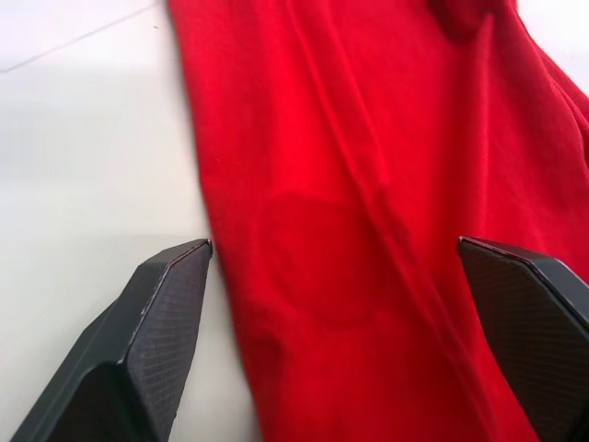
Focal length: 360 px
| point (521, 146) vs point (409, 226) closest | point (409, 226) |
| point (293, 327) z-depth | 9.0 cm |
| Euclidean point (521, 146)–point (161, 313) | 14.4 cm |
| line length point (293, 327) to point (409, 226) | 4.8 cm |
| estimated 3D distance, point (266, 406) to point (350, 369) | 2.2 cm |
